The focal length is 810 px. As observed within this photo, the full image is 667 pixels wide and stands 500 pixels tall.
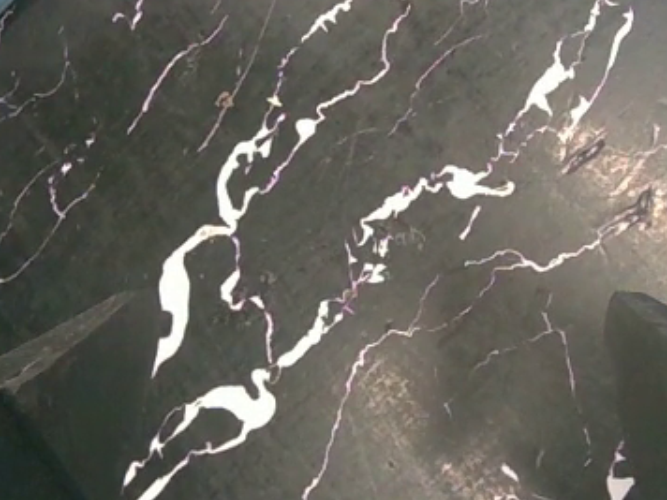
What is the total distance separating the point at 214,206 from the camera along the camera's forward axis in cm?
27.7

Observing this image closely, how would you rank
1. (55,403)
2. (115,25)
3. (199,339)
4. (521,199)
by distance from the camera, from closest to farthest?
1. (55,403)
2. (521,199)
3. (199,339)
4. (115,25)

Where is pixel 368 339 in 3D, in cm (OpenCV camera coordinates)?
(1.1, 2.8, 25.5)

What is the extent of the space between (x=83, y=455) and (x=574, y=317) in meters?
0.16

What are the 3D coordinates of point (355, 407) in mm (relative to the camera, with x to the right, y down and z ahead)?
(7, 48, 254)

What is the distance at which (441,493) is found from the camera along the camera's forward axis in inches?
9.56

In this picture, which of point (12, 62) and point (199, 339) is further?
point (12, 62)

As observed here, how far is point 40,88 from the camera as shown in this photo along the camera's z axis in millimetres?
306

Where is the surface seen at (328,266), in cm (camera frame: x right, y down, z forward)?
(-0.1, 0.5, 26.1)

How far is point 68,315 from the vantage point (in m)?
0.29

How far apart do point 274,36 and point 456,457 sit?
0.15 metres

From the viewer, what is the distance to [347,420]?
0.26 m

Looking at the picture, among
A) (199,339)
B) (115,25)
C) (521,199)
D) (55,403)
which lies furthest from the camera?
(115,25)

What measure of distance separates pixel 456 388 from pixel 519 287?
36mm

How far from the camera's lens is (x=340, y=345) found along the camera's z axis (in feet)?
0.85

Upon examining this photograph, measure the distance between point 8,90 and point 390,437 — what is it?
0.631 feet

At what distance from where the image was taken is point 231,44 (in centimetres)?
28.1

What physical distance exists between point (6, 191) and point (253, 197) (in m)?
0.10

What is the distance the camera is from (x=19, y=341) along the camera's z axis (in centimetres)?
29.9

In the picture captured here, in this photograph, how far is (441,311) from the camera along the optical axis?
24.7 centimetres

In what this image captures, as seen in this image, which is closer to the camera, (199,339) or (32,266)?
(199,339)

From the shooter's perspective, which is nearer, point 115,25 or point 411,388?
point 411,388
